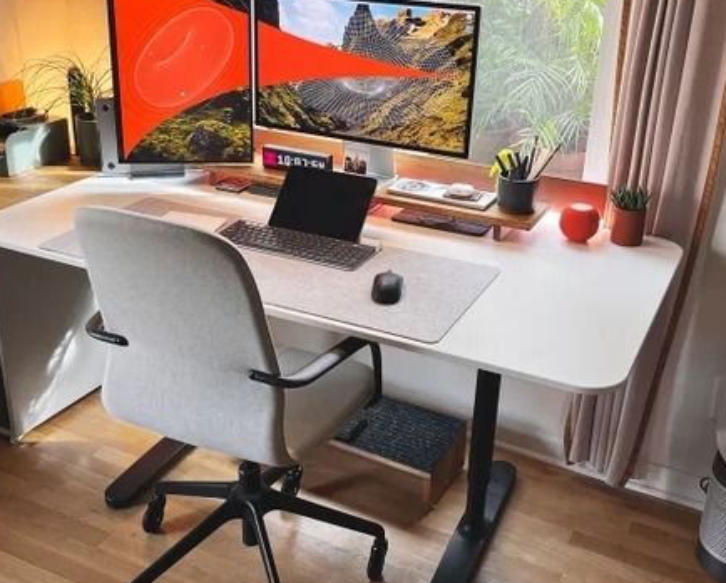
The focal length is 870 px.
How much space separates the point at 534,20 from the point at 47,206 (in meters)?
1.39

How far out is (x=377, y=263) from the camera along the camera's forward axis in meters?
2.01

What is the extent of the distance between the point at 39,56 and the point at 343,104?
1.16 meters

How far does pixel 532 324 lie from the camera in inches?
69.5

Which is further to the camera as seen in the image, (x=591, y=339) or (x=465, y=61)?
(x=465, y=61)

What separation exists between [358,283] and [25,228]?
0.87m

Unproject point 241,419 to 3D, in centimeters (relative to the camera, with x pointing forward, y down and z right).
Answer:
(173, 25, -24)

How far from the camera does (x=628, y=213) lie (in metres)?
2.10

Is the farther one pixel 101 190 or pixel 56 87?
pixel 56 87

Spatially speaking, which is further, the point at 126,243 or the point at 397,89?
the point at 397,89

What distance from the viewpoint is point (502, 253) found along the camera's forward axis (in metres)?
2.10

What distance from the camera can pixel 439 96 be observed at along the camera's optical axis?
2.15 m

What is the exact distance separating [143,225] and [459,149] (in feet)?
3.07

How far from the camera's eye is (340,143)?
102 inches

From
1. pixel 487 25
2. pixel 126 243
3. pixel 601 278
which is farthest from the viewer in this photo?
pixel 487 25

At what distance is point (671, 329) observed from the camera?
7.38ft

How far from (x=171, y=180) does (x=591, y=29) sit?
4.04 feet

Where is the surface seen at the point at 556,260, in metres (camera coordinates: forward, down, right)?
(2.07, -0.07, 0.46)

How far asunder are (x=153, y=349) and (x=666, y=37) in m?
1.34

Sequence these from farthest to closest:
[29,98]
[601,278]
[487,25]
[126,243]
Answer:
1. [29,98]
2. [487,25]
3. [601,278]
4. [126,243]

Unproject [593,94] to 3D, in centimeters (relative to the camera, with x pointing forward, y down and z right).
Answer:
(226, -51, 60)

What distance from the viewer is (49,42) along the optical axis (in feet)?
9.19

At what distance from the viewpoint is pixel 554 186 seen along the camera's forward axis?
2.35 m
